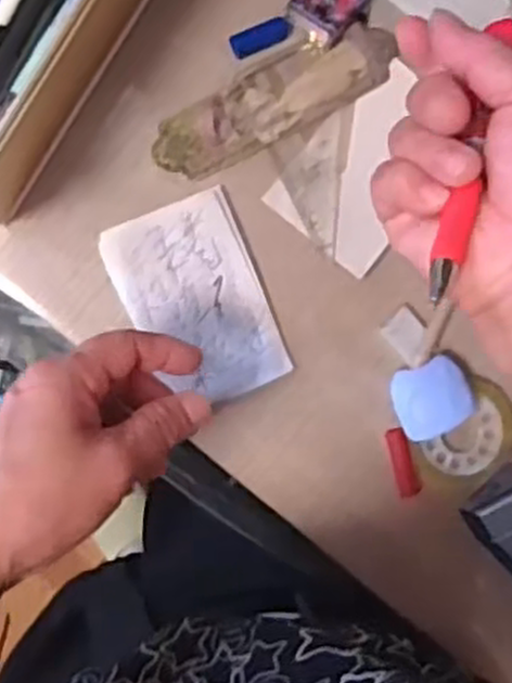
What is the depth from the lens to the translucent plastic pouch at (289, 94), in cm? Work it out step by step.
Edges: (156, 162), (392, 33)
Real size across the view ≈ 14.4 cm
Size in the image = √((392 - 156)² + (162 - 33)²) = 269 px
Focal length ≈ 850 px
Depth = focal length × real size / size in the image = 850 × 14.4 / 269 = 45.5 cm
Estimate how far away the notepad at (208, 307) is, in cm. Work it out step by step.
Edges: (157, 209), (233, 399)
Real size across the view ≈ 11.0 cm
Size in the image = √((233 - 157)² + (399 - 209)²) = 205 px
Depth = focal length × real size / size in the image = 850 × 11.0 / 205 = 45.6 cm
